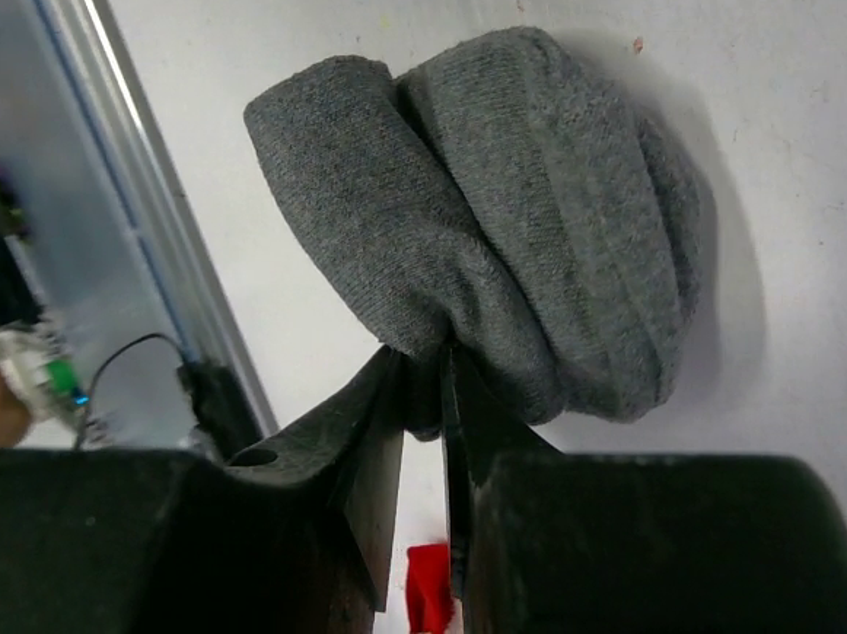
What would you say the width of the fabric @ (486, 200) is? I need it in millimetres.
73 millimetres

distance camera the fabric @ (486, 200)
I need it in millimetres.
120 millimetres

